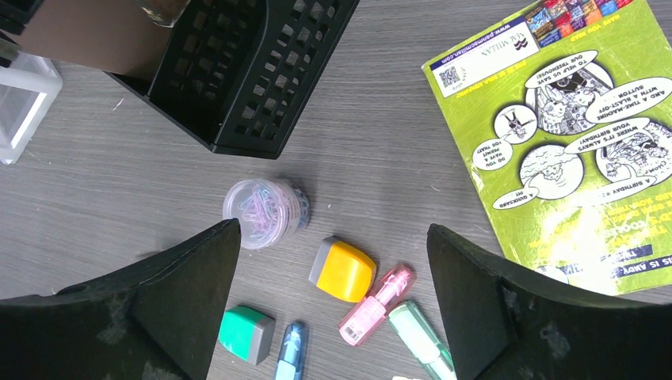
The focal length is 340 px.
Suppose a laser rangefinder on the camera measures both. Which reflection returns sooner, the green sharpener at pixel 246,333 or the yellow-green book? The yellow-green book.
With the origin at the orange sharpener at pixel 345,269 and x increasing to the right in the image, is the yellow-green book's x coordinate negative or positive? Positive.
If the image were mirrored left-to-right, which side would the yellow-green book be on relative to the orange sharpener at pixel 345,269, right or left? Left.
Suppose the green sharpener at pixel 246,333 were placed in the yellow-green book's spot. Would it appear larger in the camera image than it does now? Yes.
If a level laser beam moves downward across the image from its top, which of the green sharpener at pixel 246,333 or the yellow-green book does it cross first? The yellow-green book.
